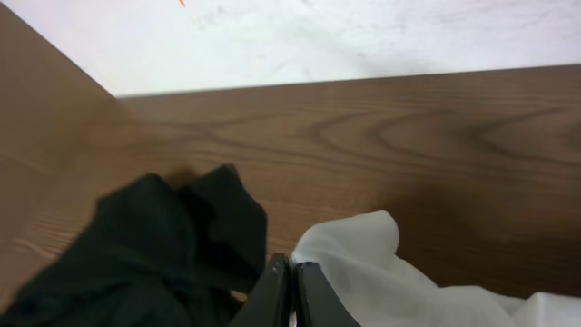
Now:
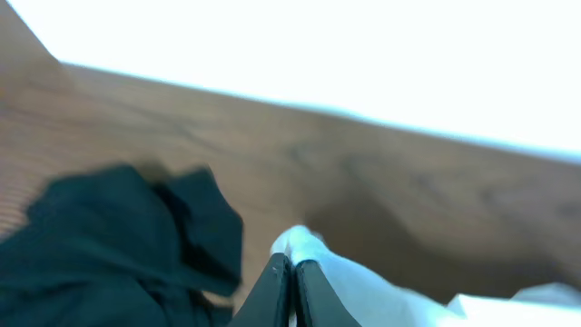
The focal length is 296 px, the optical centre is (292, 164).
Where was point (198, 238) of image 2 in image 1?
[220, 236]
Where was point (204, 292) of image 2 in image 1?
[231, 291]
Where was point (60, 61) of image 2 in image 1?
[116, 96]
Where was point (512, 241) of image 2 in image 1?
out of view
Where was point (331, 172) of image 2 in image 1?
[359, 145]
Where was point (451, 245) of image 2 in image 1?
[530, 210]
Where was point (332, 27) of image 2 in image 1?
out of view
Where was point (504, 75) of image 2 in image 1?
out of view
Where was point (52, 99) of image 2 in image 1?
[110, 130]
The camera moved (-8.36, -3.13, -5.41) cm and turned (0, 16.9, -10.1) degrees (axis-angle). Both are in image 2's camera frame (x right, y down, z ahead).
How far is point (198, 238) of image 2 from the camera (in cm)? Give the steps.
Match in image 1: (220, 236)
Lens distortion: small
Without the rotation = (220, 236) rotated by (0, -16.9, 10.1) degrees = (104, 222)
Shift in x = 104 - 198 = -94 px
Pixels from centre = 104 - 292 = -188 px
Depth = (focal length * move right - pixels from centre * move ahead) / shift = (296 * (-8.36) - (-188) * (-5.41)) / (-94) = (-2474.56 - 1017.08) / (-94) = -3491.64 / (-94) = 37.1 cm
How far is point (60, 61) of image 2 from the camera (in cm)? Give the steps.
Match in image 1: (116, 96)
Lens distortion: small
Without the rotation = (116, 96) rotated by (0, -16.9, 10.1) degrees = (-11, 31)
Shift in x = -11 - 60 = -71 px
Pixels from centre = -11 - 292 = -303 px
Depth = (focal length * move right - pixels from centre * move ahead) / shift = (296 * (-8.36) - (-303) * (-5.41)) / (-71) = (-2474.56 - 1639.23) / (-71) = -4113.79 / (-71) = 57.9 cm
